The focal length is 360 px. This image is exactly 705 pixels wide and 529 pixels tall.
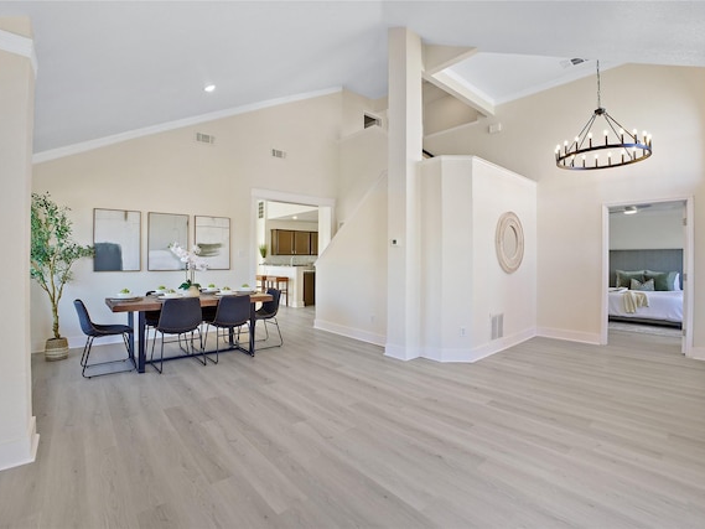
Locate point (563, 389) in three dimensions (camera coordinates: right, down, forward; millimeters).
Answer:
(2043, 1211, 3404)

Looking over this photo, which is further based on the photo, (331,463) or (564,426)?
(564,426)

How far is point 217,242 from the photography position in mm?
6185

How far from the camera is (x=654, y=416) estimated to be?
2.80 metres

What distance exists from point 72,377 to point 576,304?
263 inches

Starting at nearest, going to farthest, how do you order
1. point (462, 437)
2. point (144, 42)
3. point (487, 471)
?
point (487, 471)
point (462, 437)
point (144, 42)

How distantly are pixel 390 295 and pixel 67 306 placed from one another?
14.5ft

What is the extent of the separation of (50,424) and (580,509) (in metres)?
3.51

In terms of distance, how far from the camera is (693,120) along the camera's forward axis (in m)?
4.54

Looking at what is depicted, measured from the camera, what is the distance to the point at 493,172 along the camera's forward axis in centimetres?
480

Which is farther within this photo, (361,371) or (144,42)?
(361,371)

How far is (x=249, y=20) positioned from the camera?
3.56 metres

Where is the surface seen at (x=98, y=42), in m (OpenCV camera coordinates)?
(-1.99, -1.75, 2.83)

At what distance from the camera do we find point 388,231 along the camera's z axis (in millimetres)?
4762

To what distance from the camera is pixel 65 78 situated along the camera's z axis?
10.4 ft

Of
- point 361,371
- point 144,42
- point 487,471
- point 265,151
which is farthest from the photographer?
point 265,151

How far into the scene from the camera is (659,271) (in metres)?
7.98

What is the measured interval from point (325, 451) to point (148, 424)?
4.65 feet

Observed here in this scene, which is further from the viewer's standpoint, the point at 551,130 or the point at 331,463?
the point at 551,130

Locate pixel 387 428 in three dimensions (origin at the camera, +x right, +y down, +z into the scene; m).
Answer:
(0.26, 1.21, 2.63)

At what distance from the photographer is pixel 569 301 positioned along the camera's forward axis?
556 centimetres

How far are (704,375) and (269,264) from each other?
389 inches

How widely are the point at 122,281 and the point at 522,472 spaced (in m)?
5.59
